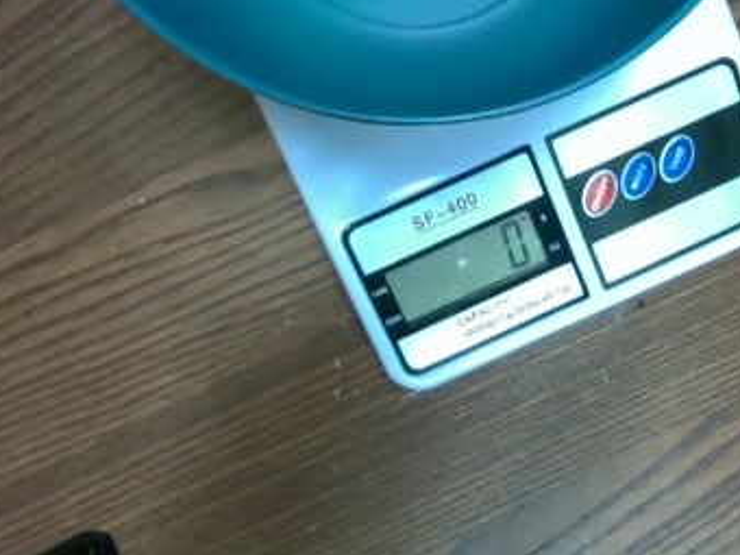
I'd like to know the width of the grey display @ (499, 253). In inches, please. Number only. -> 0.8
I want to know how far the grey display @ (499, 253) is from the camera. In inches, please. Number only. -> 9.3
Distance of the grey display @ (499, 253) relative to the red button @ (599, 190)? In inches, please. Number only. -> 1.5
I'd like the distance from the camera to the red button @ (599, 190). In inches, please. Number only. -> 9.2
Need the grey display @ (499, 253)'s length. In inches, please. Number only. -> 2.0
